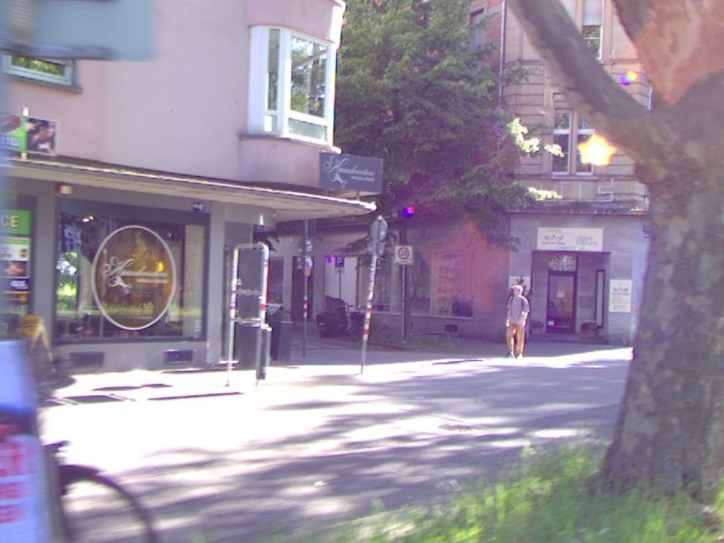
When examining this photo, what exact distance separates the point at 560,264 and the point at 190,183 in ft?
74.4

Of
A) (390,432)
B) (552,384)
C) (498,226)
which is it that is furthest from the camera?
(498,226)

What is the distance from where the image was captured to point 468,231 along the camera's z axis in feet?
99.1

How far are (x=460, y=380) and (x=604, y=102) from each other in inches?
417

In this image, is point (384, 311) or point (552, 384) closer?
point (552, 384)

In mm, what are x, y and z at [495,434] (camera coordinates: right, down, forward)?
(1449, 1741, 9586)

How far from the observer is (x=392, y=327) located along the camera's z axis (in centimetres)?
3037

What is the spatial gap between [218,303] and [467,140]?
1295 centimetres

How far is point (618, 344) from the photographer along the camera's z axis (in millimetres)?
27081

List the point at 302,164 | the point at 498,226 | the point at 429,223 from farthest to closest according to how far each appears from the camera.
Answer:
the point at 429,223 → the point at 498,226 → the point at 302,164

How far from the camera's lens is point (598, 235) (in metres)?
28.3

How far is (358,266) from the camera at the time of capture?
117 feet

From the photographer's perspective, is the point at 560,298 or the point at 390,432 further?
the point at 560,298

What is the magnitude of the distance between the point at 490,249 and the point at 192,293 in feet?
51.6

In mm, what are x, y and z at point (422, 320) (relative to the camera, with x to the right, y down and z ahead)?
(2188, 1757, 31993)

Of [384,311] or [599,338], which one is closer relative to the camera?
[599,338]

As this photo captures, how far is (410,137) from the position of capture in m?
30.0

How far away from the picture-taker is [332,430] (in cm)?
937

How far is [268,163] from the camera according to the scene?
1556cm

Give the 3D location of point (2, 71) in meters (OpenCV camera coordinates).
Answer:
(-1.12, -0.60, 2.52)

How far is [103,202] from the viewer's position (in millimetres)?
13446

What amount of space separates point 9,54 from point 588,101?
3.39m

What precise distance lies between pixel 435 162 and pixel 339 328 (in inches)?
298
